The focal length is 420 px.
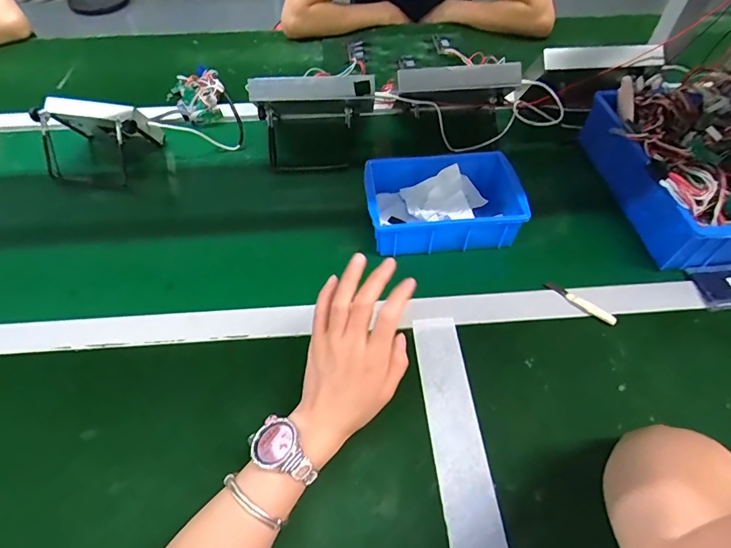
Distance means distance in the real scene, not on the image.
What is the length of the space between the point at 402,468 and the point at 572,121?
684 mm

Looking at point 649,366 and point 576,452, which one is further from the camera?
point 649,366

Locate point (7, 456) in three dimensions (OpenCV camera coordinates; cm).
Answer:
(-35.8, 18.2, 42.0)

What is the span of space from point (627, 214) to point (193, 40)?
2.992 feet

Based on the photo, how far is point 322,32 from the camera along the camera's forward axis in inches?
34.98

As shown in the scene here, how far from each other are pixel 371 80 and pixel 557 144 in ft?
1.003

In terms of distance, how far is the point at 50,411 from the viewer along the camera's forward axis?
446mm

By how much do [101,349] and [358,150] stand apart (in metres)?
0.491

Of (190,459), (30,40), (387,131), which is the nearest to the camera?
(190,459)

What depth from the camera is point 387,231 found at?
1.717 feet

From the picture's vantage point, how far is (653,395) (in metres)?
0.439

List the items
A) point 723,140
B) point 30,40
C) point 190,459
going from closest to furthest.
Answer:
point 190,459 < point 723,140 < point 30,40

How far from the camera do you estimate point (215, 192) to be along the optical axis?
0.712 m

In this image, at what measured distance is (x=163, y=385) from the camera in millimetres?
459

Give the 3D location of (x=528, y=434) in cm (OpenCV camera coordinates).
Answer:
(16.4, 16.1, 42.2)

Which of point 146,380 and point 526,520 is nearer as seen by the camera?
point 526,520

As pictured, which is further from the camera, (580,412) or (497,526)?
(580,412)

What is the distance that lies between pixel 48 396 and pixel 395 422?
1.230ft

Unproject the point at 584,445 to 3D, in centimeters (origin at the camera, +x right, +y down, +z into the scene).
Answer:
(21.6, 16.9, 41.4)

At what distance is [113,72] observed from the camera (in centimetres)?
88.3

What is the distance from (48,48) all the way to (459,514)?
117.0 centimetres

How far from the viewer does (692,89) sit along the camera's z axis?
0.574 metres

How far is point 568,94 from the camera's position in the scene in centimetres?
71.8
